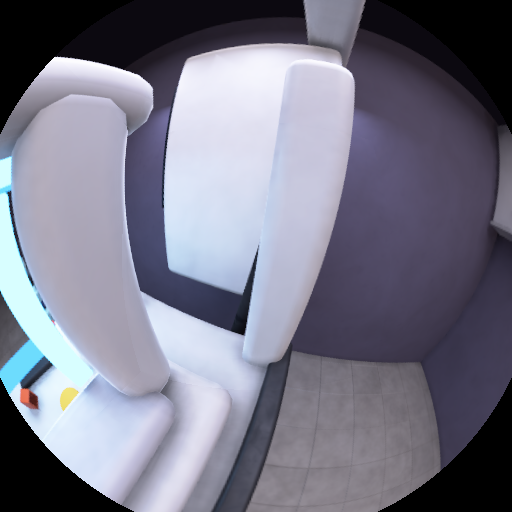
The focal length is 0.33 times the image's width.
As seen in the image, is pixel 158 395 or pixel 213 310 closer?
pixel 158 395

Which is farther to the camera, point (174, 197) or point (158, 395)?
point (174, 197)

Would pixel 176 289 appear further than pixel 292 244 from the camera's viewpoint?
Yes

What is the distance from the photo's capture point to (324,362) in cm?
127.4

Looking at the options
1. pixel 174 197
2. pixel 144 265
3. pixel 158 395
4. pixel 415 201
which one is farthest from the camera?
pixel 144 265

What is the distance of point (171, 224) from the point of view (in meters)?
0.673

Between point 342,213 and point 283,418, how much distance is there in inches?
55.65

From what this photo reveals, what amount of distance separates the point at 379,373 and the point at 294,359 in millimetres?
936

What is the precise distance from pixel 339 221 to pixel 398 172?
19.34 inches

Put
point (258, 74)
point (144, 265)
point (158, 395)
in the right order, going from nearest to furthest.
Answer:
point (158, 395)
point (258, 74)
point (144, 265)

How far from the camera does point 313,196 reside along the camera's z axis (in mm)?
185

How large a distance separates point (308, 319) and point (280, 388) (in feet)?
3.306

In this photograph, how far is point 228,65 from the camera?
33.8cm

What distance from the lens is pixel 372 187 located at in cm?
73.7

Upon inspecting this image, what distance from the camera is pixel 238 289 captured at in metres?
0.709

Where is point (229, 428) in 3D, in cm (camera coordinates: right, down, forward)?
(-5.2, 33.5, 20.8)

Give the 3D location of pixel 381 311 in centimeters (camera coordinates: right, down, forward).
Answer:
(94.9, 42.0, 100.2)

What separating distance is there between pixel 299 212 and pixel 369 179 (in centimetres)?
85.7

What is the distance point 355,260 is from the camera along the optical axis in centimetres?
92.8

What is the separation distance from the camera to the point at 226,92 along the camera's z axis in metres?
0.397

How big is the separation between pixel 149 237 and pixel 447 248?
2.415 m

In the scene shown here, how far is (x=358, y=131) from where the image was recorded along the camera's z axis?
2.071 feet

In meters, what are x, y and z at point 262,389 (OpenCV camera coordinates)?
(0.013, 0.272, 0.274)
